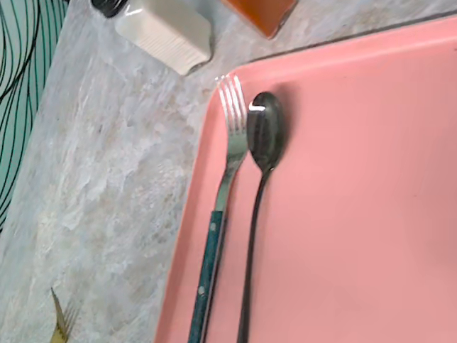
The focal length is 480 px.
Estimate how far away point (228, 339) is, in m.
0.330
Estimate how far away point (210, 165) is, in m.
0.378
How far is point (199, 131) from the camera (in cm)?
41.0
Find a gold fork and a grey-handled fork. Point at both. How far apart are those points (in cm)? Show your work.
Gold fork: at (61, 320), depth ≈ 47.6 cm
Grey-handled fork: at (231, 92), depth ≈ 37.4 cm
Offset across the image ≈ 25.8 cm
Depth offset = 47.6 - 37.4 = 10.2 cm
Total distance = √(offset across the image² + depth offset²) = √(25.8² + 10.2²) = 27.7 cm
